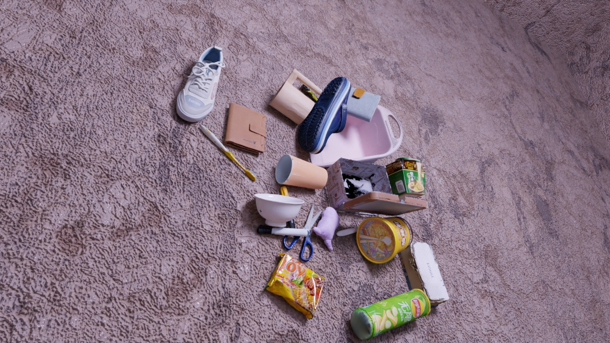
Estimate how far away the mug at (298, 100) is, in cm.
124.5
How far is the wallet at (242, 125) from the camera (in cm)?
114.0
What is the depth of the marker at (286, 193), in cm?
107.7
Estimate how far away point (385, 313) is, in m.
1.005
